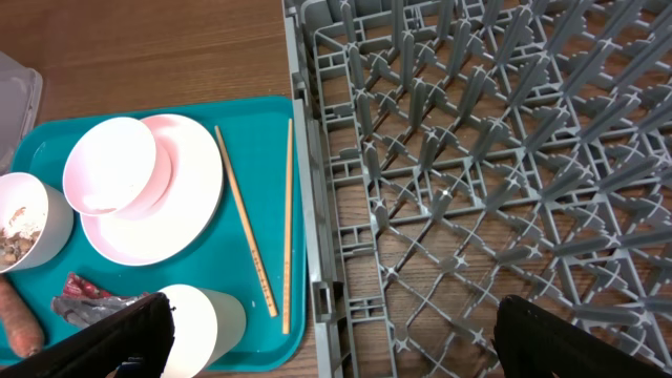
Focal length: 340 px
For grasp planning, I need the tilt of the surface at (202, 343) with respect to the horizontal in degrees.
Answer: 13 degrees.
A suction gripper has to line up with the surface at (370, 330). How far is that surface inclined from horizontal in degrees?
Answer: 4 degrees.
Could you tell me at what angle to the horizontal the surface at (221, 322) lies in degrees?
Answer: 83 degrees.
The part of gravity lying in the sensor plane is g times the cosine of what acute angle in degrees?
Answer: 70 degrees.
